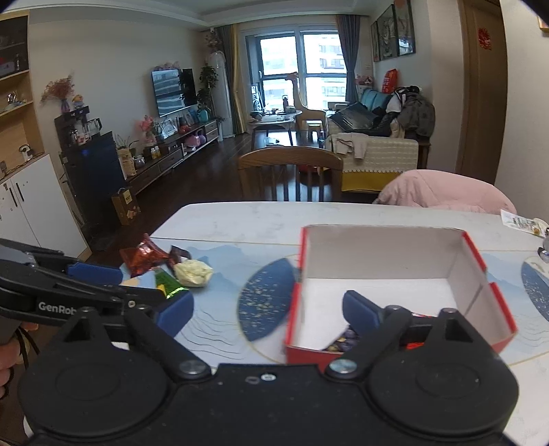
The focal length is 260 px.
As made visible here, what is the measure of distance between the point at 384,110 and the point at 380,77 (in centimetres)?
157.6

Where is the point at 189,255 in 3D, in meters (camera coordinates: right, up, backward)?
(-0.166, -0.046, -0.513)

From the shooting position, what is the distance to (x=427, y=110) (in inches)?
61.54

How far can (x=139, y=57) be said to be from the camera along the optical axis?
245.8cm

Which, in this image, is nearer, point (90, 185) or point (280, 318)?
point (280, 318)

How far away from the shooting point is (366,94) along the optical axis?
3.491 metres

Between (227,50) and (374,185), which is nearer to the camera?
(374,185)

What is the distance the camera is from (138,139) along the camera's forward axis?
278.9 cm

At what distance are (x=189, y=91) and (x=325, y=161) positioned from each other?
3.771m

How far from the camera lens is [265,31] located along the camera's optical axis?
368.9 cm

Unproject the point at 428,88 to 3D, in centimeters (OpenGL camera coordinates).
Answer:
(131.6, 120.1, -156.8)

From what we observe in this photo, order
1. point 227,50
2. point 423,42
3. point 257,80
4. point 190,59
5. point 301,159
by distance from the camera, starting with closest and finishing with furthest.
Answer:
point 301,159 → point 423,42 → point 190,59 → point 227,50 → point 257,80

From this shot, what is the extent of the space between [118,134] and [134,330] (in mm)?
3174

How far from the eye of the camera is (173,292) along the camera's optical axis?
418 millimetres

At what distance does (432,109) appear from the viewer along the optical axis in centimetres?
154.4

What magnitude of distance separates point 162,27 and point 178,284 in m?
4.195

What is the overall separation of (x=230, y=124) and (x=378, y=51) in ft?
9.781

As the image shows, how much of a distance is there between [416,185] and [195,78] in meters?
4.396

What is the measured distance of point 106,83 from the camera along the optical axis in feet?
6.794

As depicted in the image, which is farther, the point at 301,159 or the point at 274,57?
the point at 274,57

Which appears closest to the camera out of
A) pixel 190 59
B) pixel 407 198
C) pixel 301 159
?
pixel 407 198

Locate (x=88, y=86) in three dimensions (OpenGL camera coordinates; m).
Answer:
(-1.894, 1.540, -1.835)

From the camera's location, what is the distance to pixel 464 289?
12.43 inches
